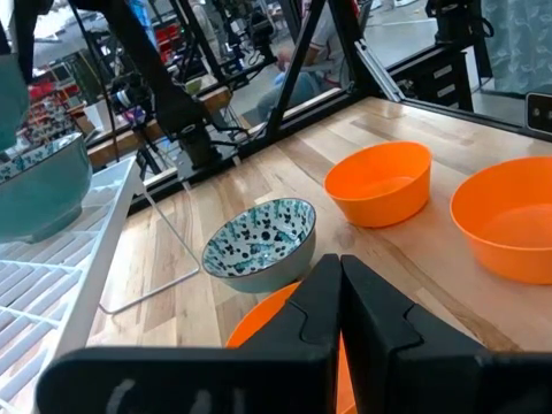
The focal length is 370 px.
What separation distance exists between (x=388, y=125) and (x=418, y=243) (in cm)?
31.8

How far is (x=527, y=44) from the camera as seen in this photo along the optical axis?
192.2 cm

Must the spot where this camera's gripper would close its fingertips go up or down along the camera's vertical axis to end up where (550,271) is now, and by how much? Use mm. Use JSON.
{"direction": "down", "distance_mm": 24}

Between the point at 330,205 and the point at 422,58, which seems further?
the point at 422,58

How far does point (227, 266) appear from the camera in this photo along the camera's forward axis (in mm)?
395

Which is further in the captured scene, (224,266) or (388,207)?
(224,266)

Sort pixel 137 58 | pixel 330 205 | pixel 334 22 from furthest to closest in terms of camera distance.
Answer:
1. pixel 334 22
2. pixel 137 58
3. pixel 330 205

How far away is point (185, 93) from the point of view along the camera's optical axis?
669 mm

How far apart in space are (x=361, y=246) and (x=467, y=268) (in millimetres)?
109

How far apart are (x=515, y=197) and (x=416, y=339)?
12.82 inches

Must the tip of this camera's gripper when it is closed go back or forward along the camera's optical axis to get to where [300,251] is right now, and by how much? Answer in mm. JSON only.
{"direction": "forward", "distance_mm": 218}

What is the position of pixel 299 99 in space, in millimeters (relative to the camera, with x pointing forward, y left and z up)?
(841, -55, 242)

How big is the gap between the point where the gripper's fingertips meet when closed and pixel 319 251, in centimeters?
29.6

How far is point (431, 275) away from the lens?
30.5cm

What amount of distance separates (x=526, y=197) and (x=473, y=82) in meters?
0.685

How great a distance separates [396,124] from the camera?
0.600m

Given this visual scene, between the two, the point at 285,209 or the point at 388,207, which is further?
the point at 285,209

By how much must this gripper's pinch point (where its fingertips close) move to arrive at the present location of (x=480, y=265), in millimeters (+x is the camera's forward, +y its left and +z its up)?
(183, -147, -28)

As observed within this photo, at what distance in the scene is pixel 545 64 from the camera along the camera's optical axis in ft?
6.141

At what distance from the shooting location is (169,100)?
663 millimetres

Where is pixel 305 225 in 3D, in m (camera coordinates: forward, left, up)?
(0.384, -0.031, -0.020)

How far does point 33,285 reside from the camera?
0.246m

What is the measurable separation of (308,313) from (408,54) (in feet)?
2.823

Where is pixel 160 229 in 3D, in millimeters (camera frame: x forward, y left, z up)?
(633, 188, -37)

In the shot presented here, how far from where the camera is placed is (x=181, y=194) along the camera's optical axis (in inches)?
28.87

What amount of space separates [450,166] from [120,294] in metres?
0.450

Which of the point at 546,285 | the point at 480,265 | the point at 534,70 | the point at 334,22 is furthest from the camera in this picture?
the point at 534,70
